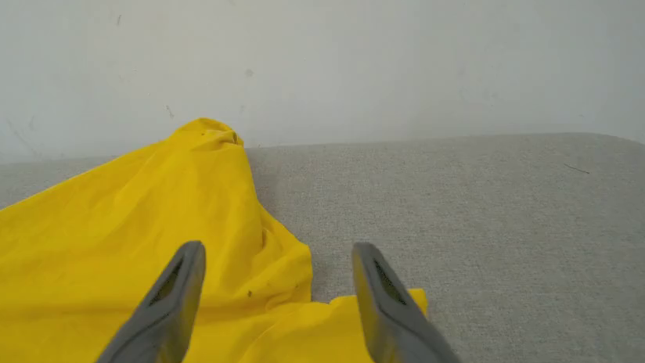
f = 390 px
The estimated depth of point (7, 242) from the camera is 28.4 centimetres.
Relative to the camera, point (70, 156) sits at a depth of 59.2 centimetres.
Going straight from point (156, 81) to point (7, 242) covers 30.2 centimetres.
